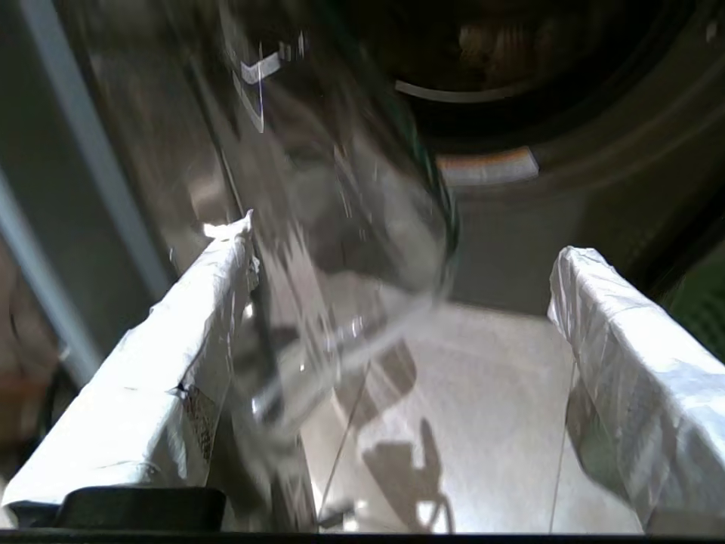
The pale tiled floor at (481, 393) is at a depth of 82.7 centimetres.
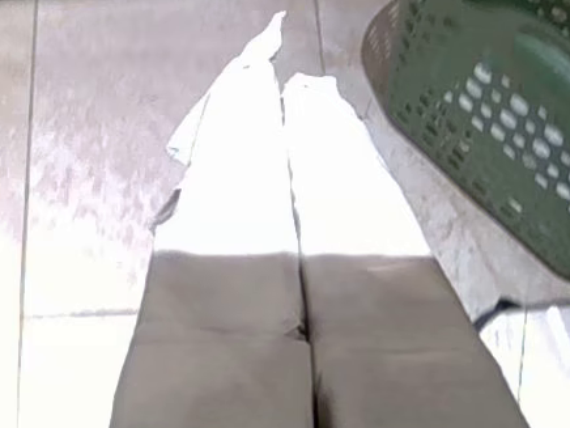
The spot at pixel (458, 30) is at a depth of 69.8 centimetres.
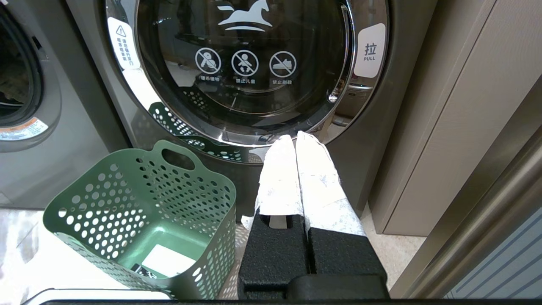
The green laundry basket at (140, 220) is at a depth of 85.7 centimetres.
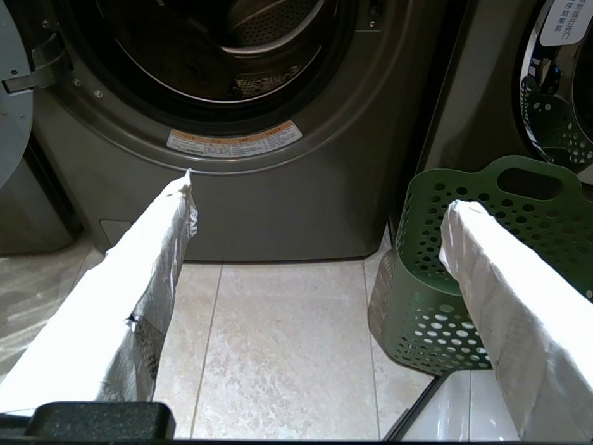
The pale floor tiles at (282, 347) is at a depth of 85.0 centimetres.
